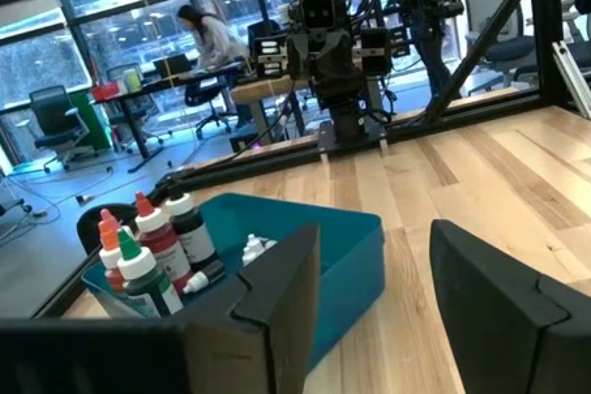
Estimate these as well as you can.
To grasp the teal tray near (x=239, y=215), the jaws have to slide left.
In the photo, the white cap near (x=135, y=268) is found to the left of the gripper.
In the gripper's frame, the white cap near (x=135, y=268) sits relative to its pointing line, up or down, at one hundred forty millimetres down.
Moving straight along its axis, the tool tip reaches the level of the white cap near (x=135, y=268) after one hundred ninety-nine millimetres.
